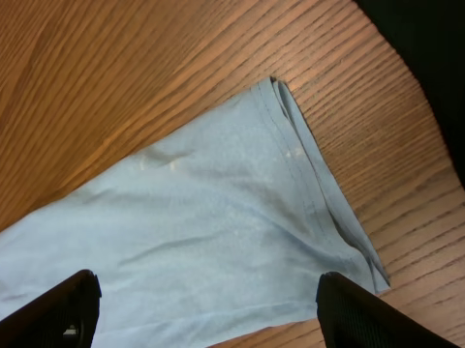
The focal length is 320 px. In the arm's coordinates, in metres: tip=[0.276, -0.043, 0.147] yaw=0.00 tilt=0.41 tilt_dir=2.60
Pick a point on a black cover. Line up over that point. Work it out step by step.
Black cover: at (454, 37)
Going straight down, the gripper lands at: (279, 178)
Offset right in the picture ≈ 0.096 m
Offset up in the picture ≈ 0.092 m
Picture right, in the arm's axes = (cos(yaw), sin(yaw)) = (cos(0.00), sin(0.00)) = (1.000, 0.000)
Picture up, in the arm's axes = (-sin(yaw), cos(yaw)) = (0.000, 1.000)
Move = offset right × picture right + offset up × picture up = 0.096 × (1.000, 0.000) + 0.092 × (0.000, 1.000) = (0.096, 0.092) m
New position = tip + move = (0.276, -0.043) + (0.096, 0.092) = (0.372, 0.049) m
Distance to move = √(0.096² + 0.092²) = 0.133 m
Already lined up (within 0.02 m)? 0.133 ≥ 0.02, so no
